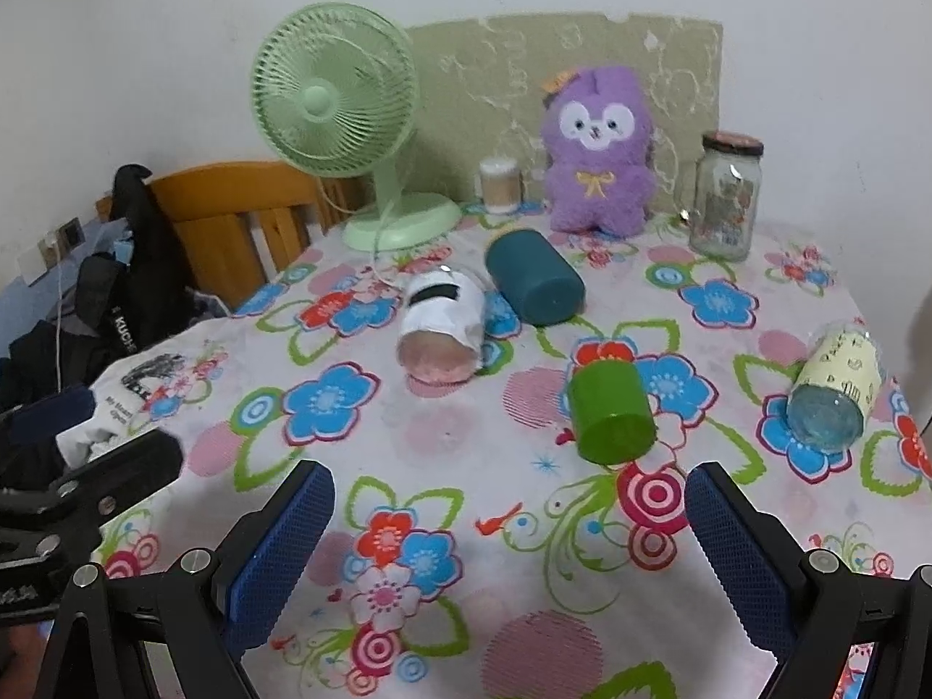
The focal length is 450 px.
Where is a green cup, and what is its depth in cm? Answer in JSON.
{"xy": [614, 426], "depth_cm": 25.4}
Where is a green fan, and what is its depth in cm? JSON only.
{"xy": [332, 79], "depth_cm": 39.1}
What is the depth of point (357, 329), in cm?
41.8
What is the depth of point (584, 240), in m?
0.534
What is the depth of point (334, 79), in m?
0.391
